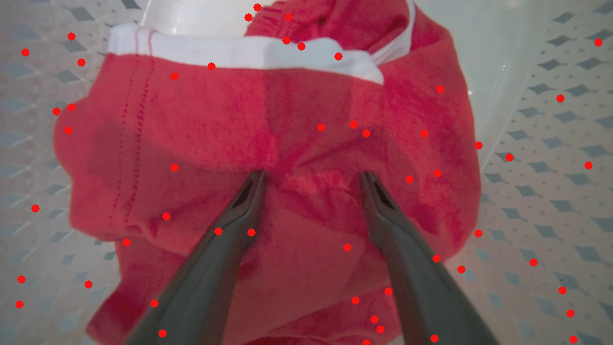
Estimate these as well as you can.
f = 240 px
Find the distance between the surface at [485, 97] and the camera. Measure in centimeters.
Approximately 14 cm.
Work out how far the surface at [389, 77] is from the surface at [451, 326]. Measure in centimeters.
Approximately 10 cm.
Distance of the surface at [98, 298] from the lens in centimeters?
Approximately 10 cm.
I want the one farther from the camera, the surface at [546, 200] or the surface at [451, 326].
The surface at [546, 200].
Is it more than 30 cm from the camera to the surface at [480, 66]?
No.
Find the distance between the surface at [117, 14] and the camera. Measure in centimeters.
Approximately 9 cm.
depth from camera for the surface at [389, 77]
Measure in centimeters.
Approximately 11 cm.
